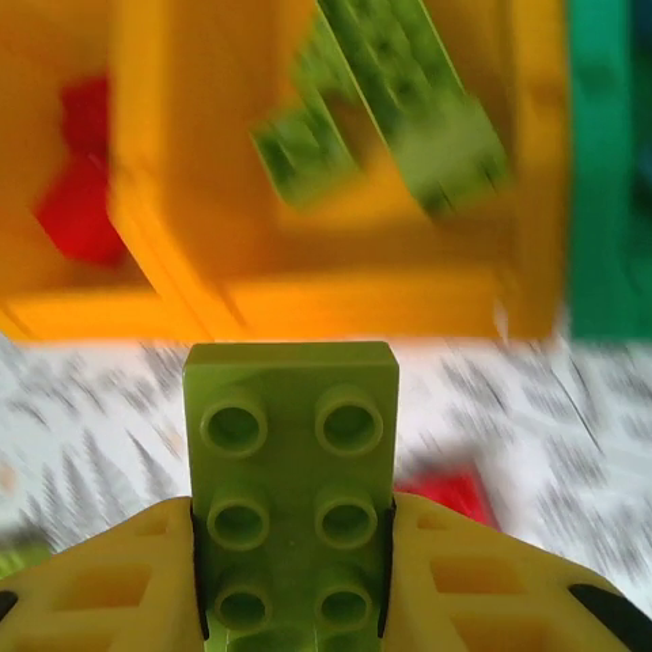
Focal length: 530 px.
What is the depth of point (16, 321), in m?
0.247
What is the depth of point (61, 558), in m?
0.071
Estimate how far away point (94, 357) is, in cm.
27.8
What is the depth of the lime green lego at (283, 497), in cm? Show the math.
Real span ≈ 3.1 cm
Edge pixels: (193, 497), (391, 497)
Span in the image = 391 - 193 = 198 px
Distance from the camera = focal length · real span / span in the image = 530 · 3.1 / 198 = 8.3 cm
